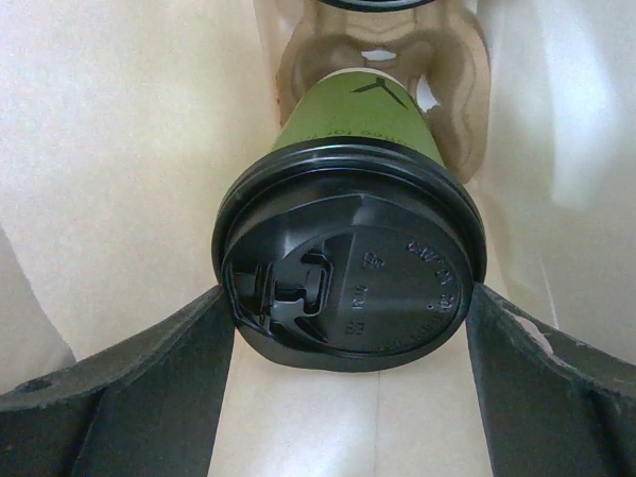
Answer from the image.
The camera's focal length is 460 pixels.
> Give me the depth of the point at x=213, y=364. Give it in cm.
Somewhere near 12.3 cm.
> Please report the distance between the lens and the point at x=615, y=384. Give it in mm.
Its depth is about 67 mm.
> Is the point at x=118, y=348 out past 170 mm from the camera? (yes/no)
no
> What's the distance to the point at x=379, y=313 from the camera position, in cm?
I'd say 14.2 cm.
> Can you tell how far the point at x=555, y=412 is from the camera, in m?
That's 0.078 m.
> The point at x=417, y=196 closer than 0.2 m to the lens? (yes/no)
yes
